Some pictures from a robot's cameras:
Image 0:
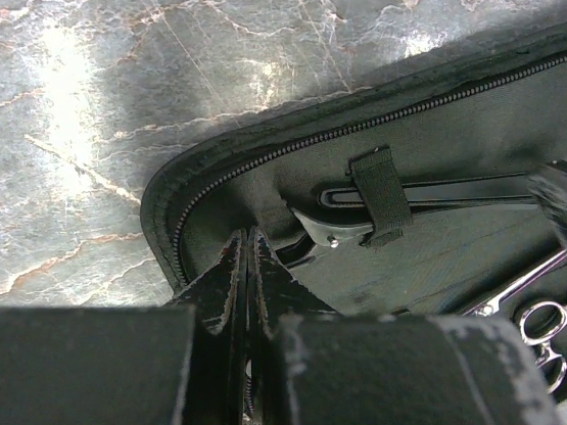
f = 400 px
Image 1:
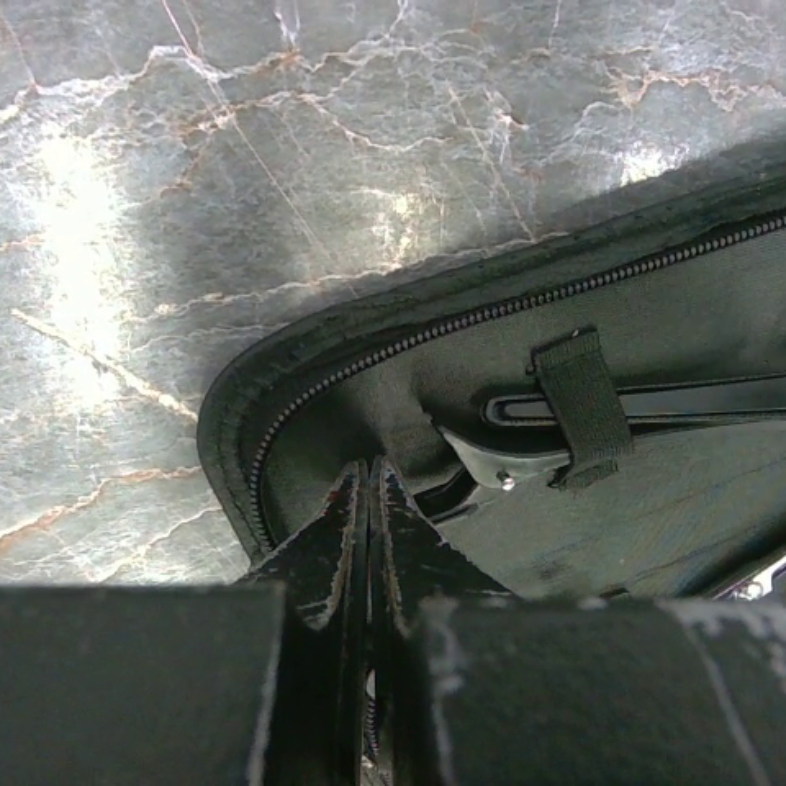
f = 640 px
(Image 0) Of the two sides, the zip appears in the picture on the right.
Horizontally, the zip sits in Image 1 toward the right.
